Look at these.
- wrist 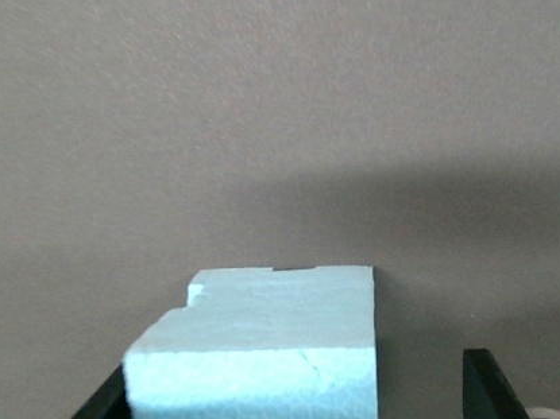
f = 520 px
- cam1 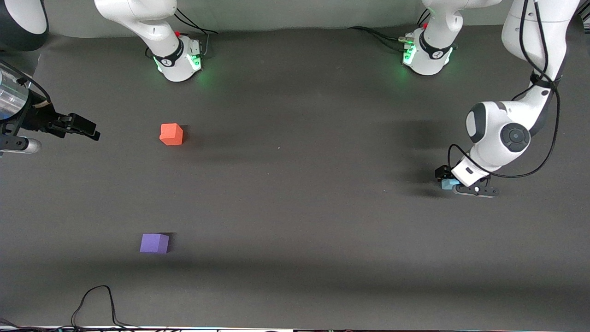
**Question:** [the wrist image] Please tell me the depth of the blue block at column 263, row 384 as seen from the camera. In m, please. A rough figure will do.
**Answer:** 0.11

